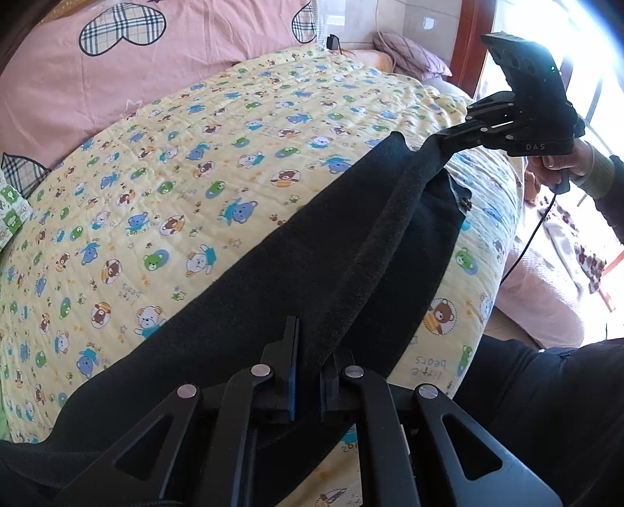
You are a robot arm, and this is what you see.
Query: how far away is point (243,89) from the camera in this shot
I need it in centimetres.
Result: 39.9
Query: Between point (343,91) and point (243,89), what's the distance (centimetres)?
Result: 20.6
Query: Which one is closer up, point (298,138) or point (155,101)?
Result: point (298,138)
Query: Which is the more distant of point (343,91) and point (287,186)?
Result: point (343,91)
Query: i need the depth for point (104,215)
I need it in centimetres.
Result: 24.1
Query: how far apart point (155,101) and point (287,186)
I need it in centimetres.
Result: 47.6
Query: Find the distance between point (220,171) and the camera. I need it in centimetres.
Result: 26.9
